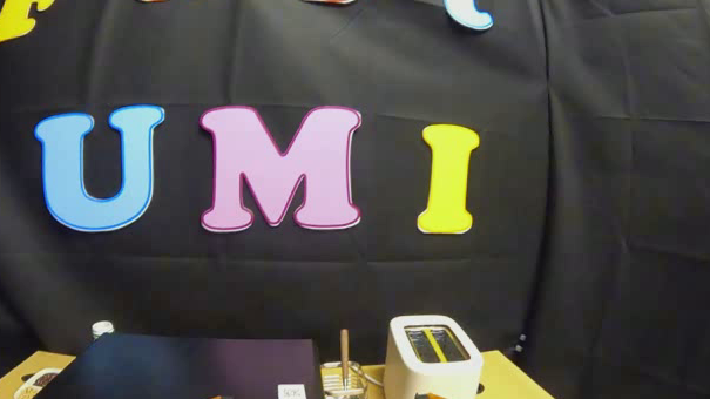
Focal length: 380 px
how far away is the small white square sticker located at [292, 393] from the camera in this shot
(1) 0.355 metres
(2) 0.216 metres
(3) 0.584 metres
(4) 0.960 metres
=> 1
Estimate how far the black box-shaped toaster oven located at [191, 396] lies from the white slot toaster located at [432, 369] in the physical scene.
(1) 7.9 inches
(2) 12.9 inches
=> 2
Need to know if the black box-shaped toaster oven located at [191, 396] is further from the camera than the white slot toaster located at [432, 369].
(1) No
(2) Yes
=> 1
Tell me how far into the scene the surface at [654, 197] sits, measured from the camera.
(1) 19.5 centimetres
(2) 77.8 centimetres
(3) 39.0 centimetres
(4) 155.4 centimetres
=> 2
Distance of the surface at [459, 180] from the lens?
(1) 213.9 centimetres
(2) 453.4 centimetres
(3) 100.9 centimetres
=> 3
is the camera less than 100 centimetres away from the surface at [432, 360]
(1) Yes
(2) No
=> 1
